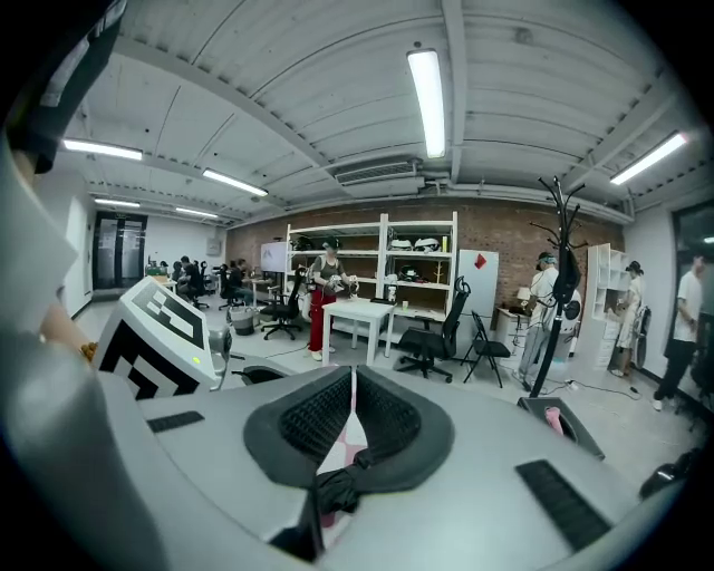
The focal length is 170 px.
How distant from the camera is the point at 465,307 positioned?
79.96 inches

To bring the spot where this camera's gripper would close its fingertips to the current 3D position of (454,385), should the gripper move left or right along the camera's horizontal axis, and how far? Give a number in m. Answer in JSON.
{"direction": "right", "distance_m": 1.115}

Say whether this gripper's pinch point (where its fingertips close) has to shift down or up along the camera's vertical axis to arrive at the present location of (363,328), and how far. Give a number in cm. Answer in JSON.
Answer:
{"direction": "down", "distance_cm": 67.8}

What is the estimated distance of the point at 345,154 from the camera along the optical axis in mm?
2234

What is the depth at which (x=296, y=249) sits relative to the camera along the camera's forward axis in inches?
132.37

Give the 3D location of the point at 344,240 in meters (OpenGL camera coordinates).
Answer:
(-0.263, 0.882, -3.406)

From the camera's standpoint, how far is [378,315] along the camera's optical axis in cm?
157.0

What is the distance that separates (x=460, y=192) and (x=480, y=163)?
564mm

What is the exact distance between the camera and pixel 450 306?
6.728 feet

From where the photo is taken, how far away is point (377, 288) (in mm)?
2508

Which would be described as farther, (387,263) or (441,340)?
(387,263)

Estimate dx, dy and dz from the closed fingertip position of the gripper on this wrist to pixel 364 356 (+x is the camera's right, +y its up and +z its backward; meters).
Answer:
(0.109, -0.968, -2.134)

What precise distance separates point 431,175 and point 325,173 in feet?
5.78

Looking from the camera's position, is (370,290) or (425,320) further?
(370,290)

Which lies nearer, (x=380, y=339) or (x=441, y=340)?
(x=441, y=340)

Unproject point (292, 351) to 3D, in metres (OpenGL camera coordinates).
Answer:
(-0.907, -0.975, -2.211)

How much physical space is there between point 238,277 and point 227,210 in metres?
2.52

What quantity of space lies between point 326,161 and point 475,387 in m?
3.77

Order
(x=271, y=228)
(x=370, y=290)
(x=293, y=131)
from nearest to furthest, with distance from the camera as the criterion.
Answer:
(x=293, y=131), (x=370, y=290), (x=271, y=228)

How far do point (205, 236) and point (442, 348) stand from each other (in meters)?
7.19

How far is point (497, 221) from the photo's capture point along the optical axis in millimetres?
2268

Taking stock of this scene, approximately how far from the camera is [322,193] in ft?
11.76

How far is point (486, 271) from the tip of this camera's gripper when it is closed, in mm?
2483

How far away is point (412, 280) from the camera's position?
2.34 metres

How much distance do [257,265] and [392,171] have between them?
14.818 ft

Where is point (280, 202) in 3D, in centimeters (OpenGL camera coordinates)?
(-195.4, 207.0, -387.3)

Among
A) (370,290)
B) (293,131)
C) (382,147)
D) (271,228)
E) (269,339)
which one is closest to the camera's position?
(293,131)
